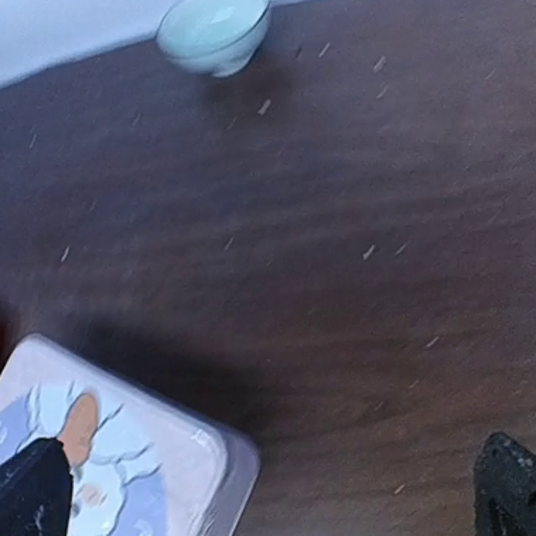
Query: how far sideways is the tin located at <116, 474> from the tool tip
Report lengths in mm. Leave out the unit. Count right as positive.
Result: -83
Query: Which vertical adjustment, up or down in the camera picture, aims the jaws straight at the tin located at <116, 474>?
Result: down
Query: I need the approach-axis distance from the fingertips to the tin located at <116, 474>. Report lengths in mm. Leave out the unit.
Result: 92
